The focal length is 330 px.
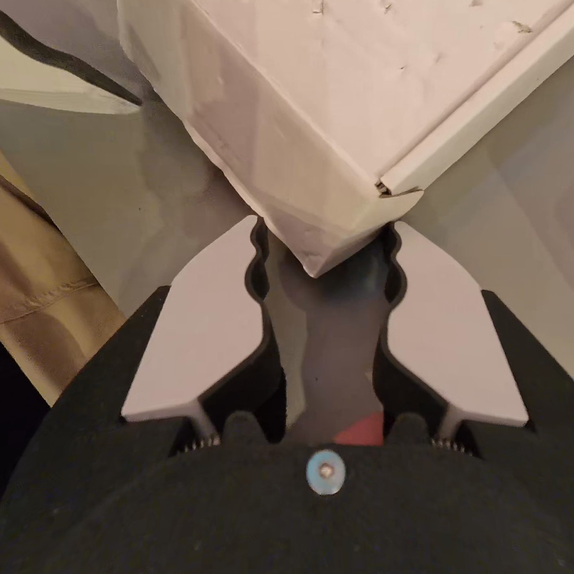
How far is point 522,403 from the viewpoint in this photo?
0.061m

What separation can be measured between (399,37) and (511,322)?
3.35 inches

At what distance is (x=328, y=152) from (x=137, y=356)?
74 mm

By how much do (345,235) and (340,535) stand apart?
8.1 cm

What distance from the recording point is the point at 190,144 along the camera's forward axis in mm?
174

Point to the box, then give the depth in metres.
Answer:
(357,27), 0.088 metres

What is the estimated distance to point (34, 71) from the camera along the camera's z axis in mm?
104

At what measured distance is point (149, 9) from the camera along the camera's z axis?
12.7 centimetres

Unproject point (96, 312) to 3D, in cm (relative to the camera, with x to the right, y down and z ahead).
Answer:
(-12.6, 1.4, 24.3)

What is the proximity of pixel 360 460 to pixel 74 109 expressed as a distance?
0.142 meters

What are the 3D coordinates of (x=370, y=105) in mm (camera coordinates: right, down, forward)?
(25, -55, 89)

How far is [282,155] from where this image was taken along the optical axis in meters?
0.112

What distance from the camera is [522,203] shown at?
0.119m

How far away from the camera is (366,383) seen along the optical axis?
151 mm

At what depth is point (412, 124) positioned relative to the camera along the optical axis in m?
0.085
